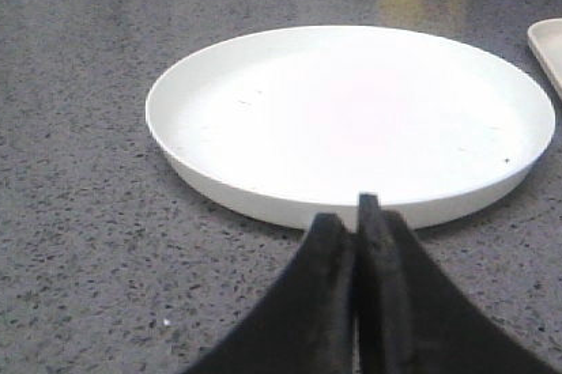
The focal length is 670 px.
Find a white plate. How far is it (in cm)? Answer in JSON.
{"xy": [351, 119], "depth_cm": 32.9}
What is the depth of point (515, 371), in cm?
7.0
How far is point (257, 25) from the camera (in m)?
0.458
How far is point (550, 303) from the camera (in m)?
0.215
